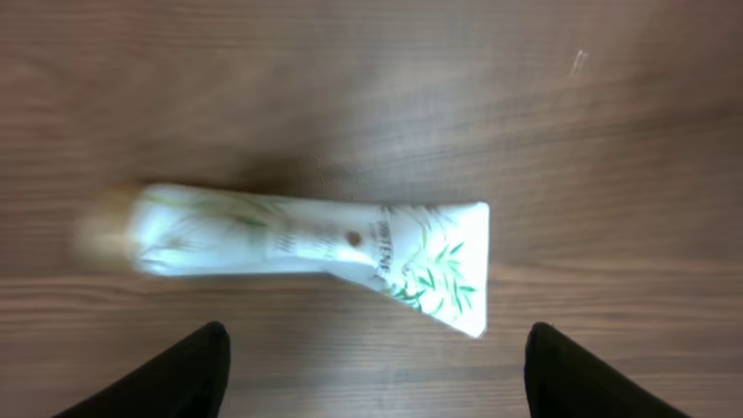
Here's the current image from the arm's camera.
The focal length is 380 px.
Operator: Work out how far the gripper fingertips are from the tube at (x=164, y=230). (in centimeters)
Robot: 17.4 cm.
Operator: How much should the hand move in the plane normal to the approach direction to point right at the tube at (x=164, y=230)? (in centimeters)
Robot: 12.2 cm to the left / 3.4 cm down.
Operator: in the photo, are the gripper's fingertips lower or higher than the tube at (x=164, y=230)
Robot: Lower.
